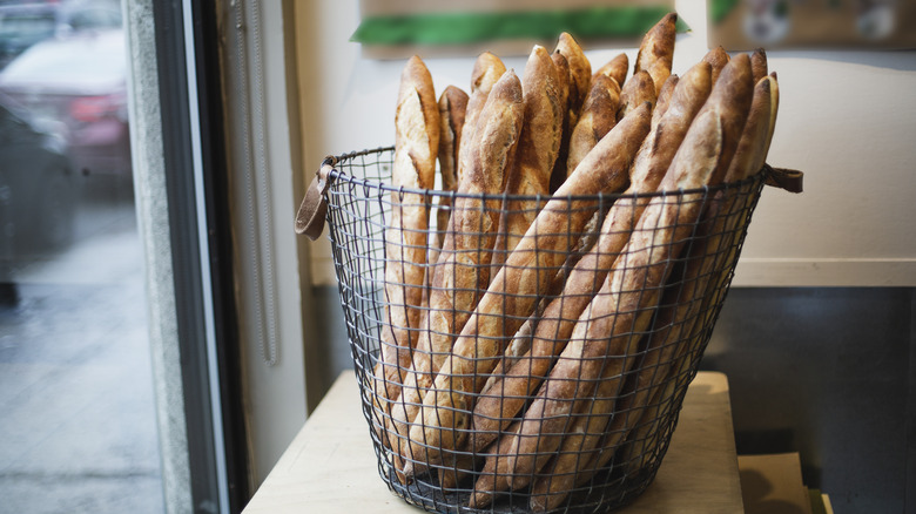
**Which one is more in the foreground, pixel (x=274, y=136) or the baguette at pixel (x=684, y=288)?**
The baguette at pixel (x=684, y=288)

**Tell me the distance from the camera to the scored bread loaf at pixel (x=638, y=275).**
Approx. 3.9 ft

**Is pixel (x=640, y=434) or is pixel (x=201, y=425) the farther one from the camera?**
Pixel (x=201, y=425)

